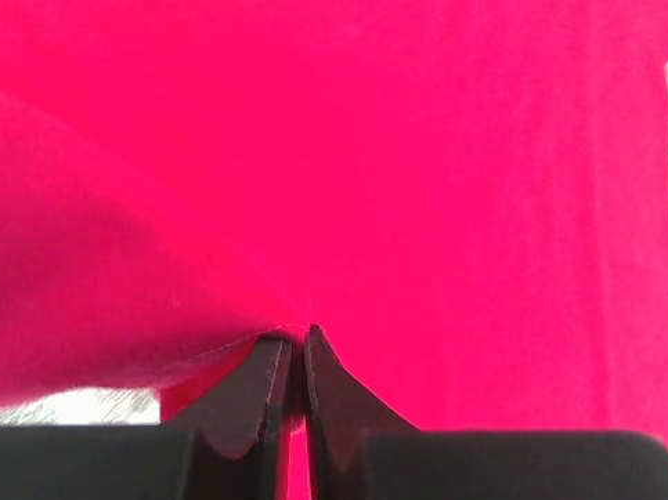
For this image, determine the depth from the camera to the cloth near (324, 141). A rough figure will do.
11 in
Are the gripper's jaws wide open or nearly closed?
The jaws are nearly closed, with their tips close together.
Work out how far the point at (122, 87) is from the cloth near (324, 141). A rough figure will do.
4 in
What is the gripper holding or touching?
A bright pinkish-red cloth
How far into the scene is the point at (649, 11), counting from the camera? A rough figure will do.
15 in
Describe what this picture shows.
A dark gripper with its tips together is pinching a bright pinkish-red fabric that fills most of the view, with a small patch of a pale surface visible at the lower left.
